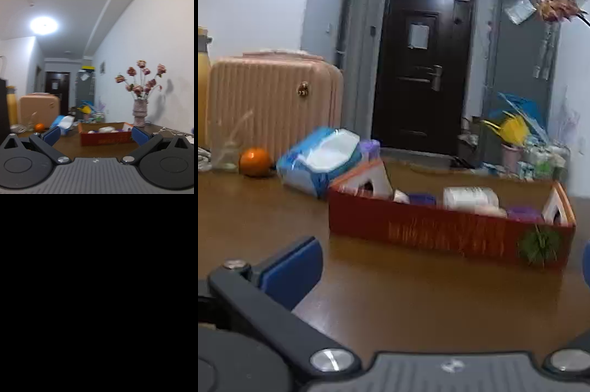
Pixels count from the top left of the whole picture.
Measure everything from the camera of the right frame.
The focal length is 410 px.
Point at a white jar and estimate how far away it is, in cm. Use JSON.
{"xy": [471, 197], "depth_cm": 65.8}
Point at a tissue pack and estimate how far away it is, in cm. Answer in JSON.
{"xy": [319, 161], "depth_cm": 69.8}
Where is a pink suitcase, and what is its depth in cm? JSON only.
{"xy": [273, 100], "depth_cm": 79.7}
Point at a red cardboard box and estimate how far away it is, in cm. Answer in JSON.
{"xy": [453, 234], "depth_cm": 51.1}
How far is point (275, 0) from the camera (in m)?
2.841
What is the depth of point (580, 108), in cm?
226.6
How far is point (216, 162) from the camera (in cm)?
75.2
